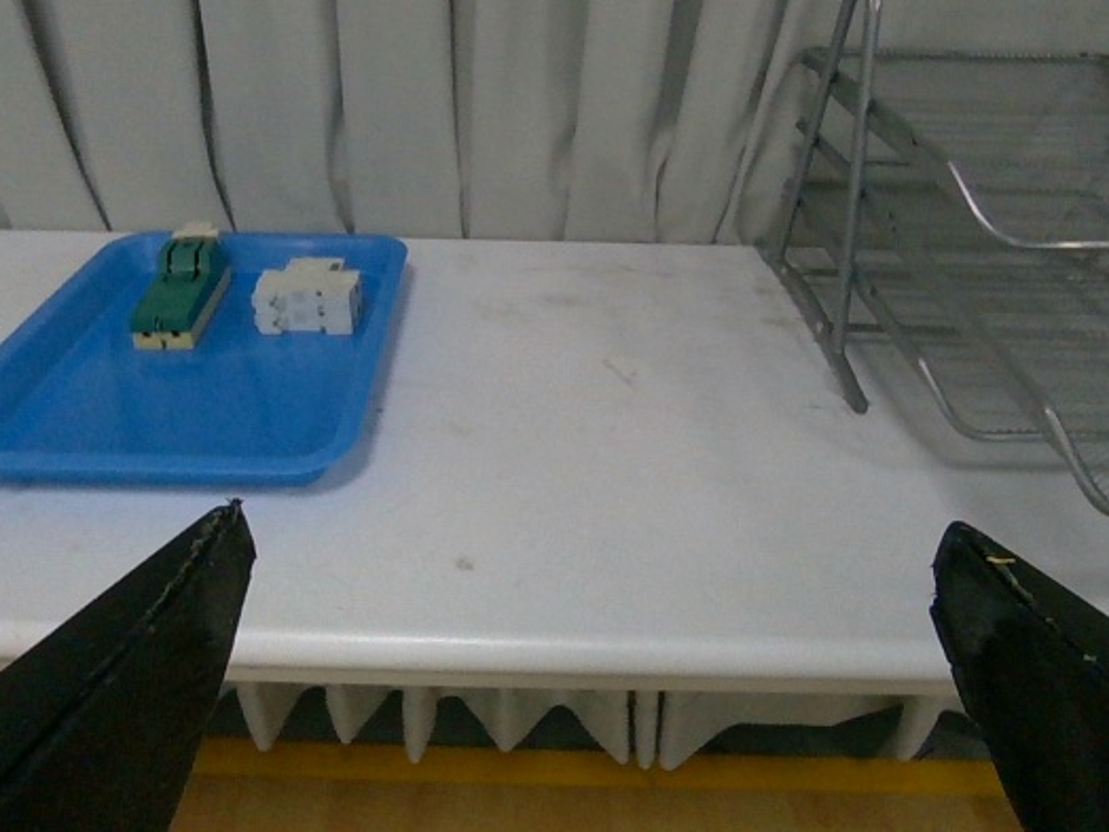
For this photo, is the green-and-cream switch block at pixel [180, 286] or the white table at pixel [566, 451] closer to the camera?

the white table

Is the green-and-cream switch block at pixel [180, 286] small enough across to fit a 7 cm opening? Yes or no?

yes

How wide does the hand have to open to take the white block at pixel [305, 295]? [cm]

approximately 7.9 cm

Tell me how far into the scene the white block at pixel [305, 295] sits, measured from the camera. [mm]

approximately 620 mm

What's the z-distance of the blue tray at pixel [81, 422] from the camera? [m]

approximately 0.546 m

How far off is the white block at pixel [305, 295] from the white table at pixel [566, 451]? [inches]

approximately 9.1 in

